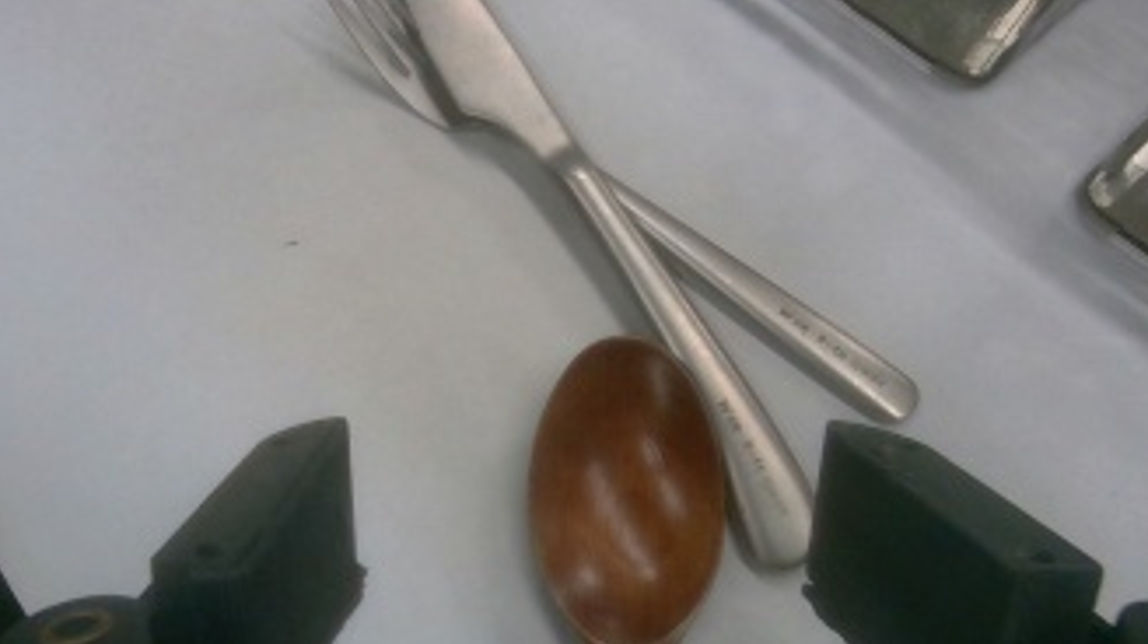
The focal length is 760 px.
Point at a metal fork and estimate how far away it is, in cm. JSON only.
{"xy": [428, 40], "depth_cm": 20.2}
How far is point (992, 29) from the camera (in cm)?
19.9
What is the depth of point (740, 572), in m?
0.167
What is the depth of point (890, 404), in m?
0.177
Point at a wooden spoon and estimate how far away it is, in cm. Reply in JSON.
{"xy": [624, 460], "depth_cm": 15.9}
